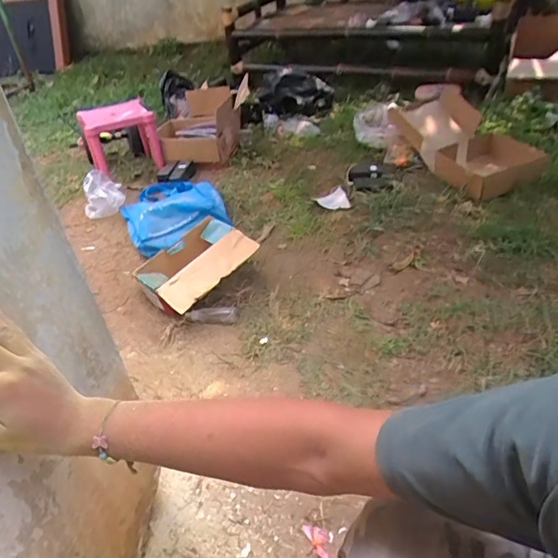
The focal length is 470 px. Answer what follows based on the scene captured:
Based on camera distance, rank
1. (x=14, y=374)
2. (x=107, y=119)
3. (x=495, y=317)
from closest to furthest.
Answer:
(x=14, y=374), (x=495, y=317), (x=107, y=119)

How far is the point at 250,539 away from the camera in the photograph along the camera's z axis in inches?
30.61

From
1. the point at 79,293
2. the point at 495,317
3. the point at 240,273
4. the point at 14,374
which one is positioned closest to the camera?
the point at 14,374

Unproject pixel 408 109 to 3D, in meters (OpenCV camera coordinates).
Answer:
(0.458, -0.598, 1.653)

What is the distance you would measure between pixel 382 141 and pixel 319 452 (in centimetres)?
152.1

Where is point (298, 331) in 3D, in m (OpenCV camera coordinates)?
(0.047, 0.126, 1.127)

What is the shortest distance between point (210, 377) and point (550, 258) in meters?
0.87

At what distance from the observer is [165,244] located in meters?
1.35

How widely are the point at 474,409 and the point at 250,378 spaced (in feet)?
2.53

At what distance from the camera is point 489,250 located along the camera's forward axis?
3.889ft

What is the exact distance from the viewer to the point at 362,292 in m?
1.21

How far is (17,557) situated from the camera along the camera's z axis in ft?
1.57

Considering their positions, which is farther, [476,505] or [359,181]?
[359,181]

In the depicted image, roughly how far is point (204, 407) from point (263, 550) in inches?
18.53

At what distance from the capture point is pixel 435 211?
1378 mm

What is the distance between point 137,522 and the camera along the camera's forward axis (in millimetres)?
730

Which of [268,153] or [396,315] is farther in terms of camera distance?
[268,153]

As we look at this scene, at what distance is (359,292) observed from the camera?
3.994 ft

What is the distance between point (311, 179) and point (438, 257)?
0.58 metres

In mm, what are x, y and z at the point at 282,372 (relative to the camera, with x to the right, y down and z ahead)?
(8, 205, 1031)

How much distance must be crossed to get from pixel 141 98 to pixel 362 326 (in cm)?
179.3

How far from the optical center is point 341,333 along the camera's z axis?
43.23 inches

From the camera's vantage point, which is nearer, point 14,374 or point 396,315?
point 14,374
